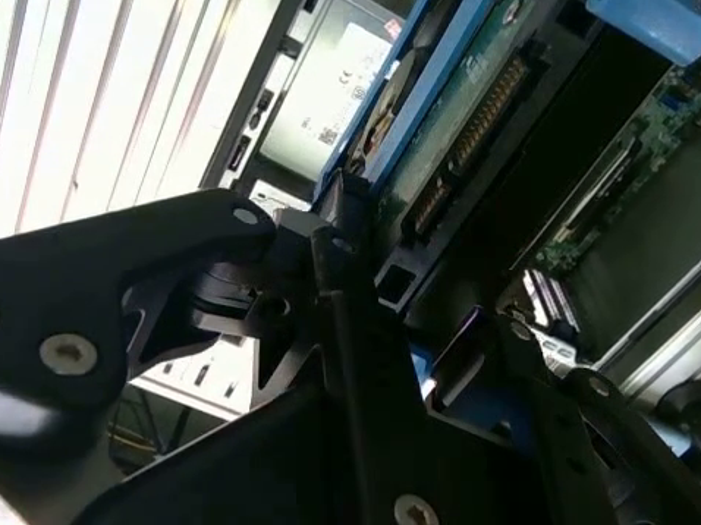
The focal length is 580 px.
Distance of the disk at pixel column 484, row 79 from the lens (centimeters)?
12.1
Given the point at column 458, row 358 and the point at column 50, row 255, return the one closer to the camera.
point at column 50, row 255
Range to the point at column 506, row 390 (centimeters)?
10.7
